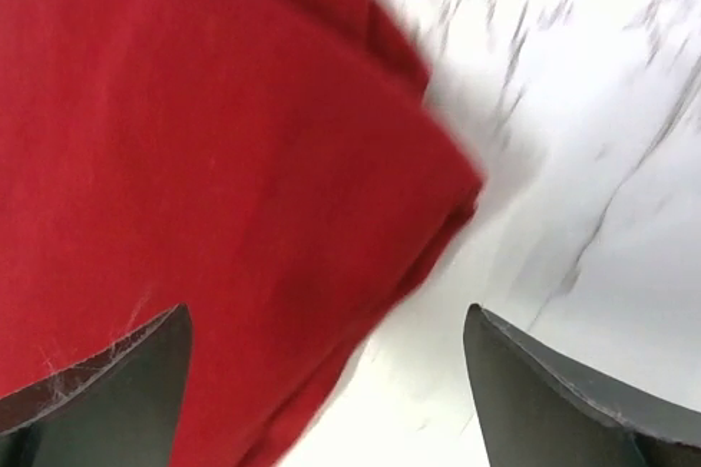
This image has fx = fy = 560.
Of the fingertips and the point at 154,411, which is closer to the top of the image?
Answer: The fingertips.
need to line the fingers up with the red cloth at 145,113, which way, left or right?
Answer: Left.
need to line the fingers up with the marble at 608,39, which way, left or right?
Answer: Right.
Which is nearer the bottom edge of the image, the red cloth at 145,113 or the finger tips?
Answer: The finger tips.
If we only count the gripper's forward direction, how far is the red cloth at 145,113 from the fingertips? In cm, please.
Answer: Approximately 7.0 centimetres.
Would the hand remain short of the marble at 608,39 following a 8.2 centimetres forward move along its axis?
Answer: No.
